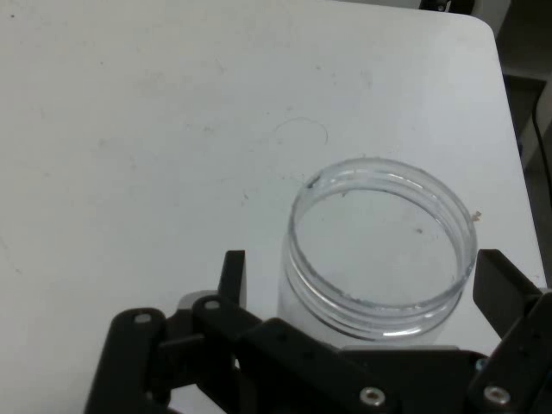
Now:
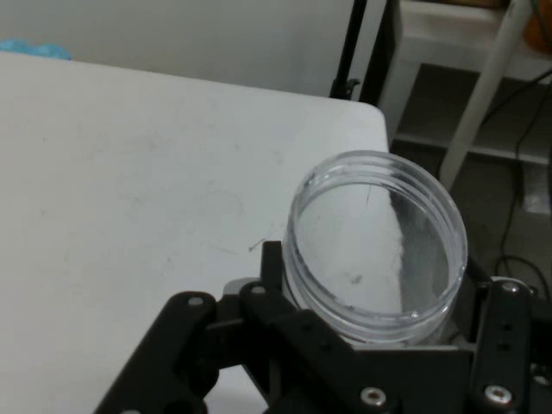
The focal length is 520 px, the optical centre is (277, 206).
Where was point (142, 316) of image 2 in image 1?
[216, 261]
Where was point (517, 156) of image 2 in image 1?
out of view
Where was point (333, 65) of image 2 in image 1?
out of view
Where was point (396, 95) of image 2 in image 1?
[489, 18]
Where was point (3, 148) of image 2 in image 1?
[56, 73]
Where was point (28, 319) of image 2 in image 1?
[87, 262]
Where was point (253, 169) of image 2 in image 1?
[337, 93]
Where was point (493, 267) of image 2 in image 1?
out of view
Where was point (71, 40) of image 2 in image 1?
out of view
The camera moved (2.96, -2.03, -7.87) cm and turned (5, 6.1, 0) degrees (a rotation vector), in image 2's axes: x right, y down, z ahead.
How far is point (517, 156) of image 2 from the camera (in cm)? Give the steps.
Match in image 1: out of view, so can't triangulate
Estimated depth ≈ 114.9 cm
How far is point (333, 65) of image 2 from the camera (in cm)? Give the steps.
Match in image 1: out of view, so can't triangulate
Estimated depth ≈ 105.7 cm
